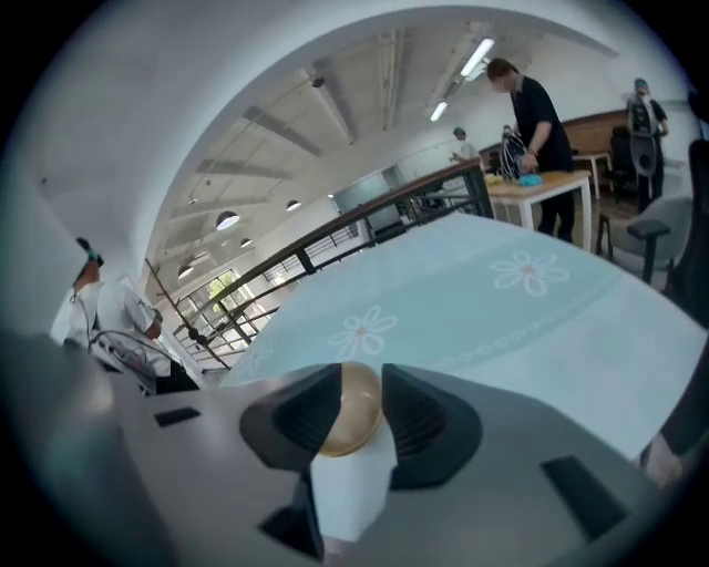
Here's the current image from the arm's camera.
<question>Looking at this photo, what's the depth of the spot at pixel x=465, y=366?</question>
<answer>about 19.1 centimeters</answer>
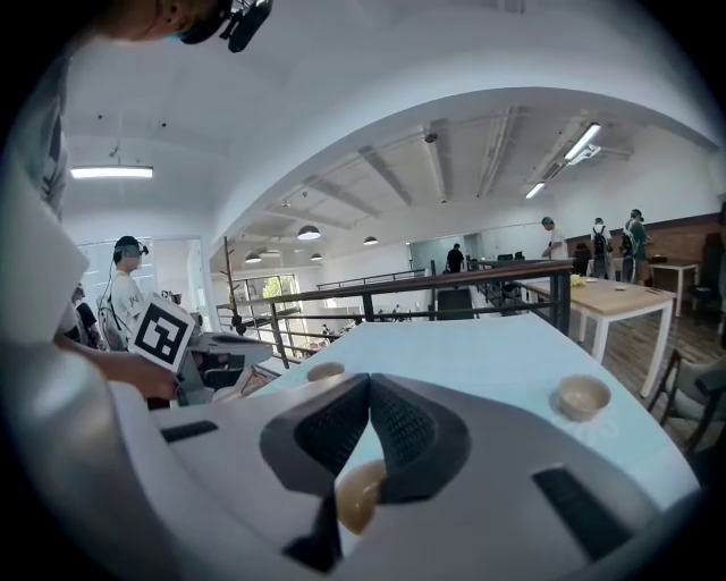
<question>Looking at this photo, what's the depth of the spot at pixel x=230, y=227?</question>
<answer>about 207.3 centimeters</answer>
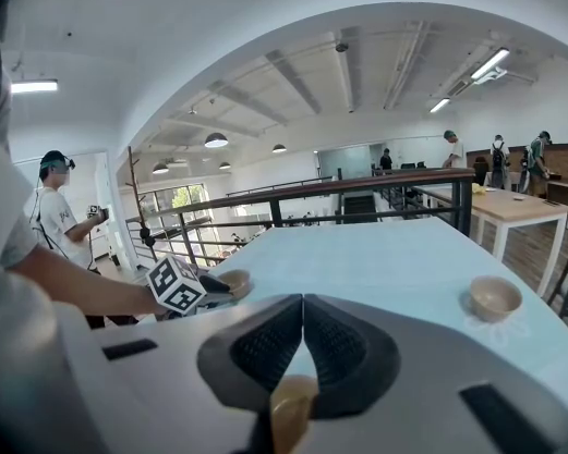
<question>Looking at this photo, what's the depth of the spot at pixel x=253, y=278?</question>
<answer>about 54.9 centimeters</answer>
